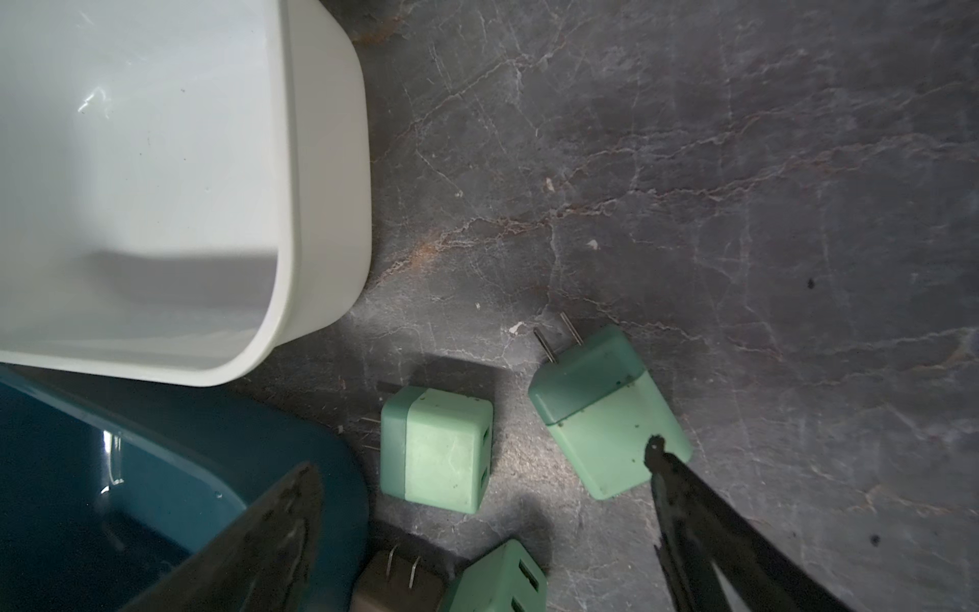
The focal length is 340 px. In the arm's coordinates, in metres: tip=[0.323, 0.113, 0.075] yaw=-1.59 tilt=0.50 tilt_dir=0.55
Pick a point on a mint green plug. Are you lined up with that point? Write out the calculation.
Mint green plug: at (436, 426)
Going straight down, the gripper lands at: (525, 411)
Offset right in the picture ≈ -0.033 m
Offset up in the picture ≈ -0.001 m
Picture right, in the arm's axes = (cos(yaw), sin(yaw)) = (cos(-1.59), sin(-1.59)) = (-0.019, -1.000)
Picture up, in the arm's axes = (-sin(yaw), cos(yaw)) = (1.000, -0.019)
Move = offset right * picture right + offset up * picture up = -0.033 * (-0.019, -1.000) + (-0.001) * (1.000, -0.019) = (0.000, 0.033) m
Target = tip + move = (0.323, 0.113) + (0.000, 0.033) = (0.323, 0.146) m
Length of the move = sqrt(0.000^2 + 0.033^2) = 0.033 m
Lined up (within 0.02 m)? 0.033 >= 0.02, so no
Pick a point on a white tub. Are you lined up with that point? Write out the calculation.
White tub: at (185, 164)
Going straight down, the gripper lands at: (525, 411)
Offset right in the picture ≈ -0.205 m
Offset up in the picture ≈ 0.119 m
Picture right, in the arm's axes = (cos(yaw), sin(yaw)) = (cos(-1.59), sin(-1.59)) = (-0.019, -1.000)
Picture up, in the arm's axes = (-sin(yaw), cos(yaw)) = (1.000, -0.019)
Move = offset right * picture right + offset up * picture up = -0.205 * (-0.019, -1.000) + 0.119 * (1.000, -0.019) = (0.123, 0.203) m
Target = tip + move = (0.323, 0.113) + (0.123, 0.203) = (0.446, 0.316) m
Length of the move = sqrt(0.123^2 + 0.203^2) = 0.237 m
Lined up (within 0.02 m)? 0.237 >= 0.02, so no
